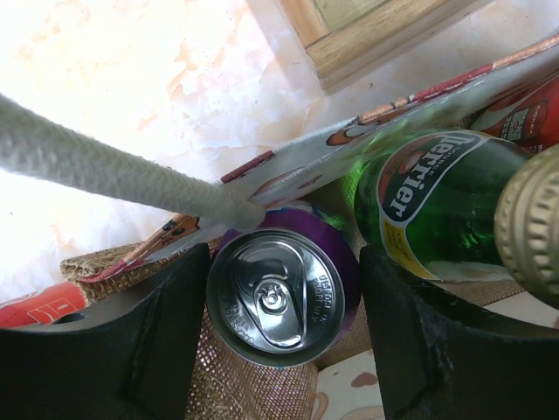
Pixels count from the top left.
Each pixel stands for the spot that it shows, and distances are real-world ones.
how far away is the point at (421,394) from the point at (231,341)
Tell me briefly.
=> About 0.074m.
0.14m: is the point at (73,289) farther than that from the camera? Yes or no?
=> yes
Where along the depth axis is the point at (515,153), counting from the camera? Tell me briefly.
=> It's roughly 0.097m from the lens.
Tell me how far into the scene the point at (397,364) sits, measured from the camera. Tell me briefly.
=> It's about 0.097m away.
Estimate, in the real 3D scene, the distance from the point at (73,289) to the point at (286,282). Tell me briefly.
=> ~0.151m
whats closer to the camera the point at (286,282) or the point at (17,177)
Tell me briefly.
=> The point at (286,282) is in front.
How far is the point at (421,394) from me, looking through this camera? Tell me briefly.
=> That's 0.080m.
